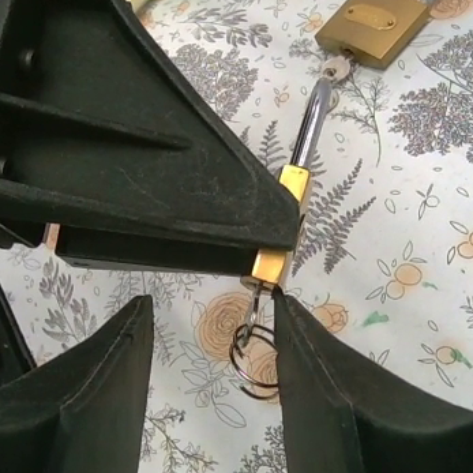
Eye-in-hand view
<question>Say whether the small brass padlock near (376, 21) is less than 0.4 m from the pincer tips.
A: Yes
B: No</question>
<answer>A</answer>
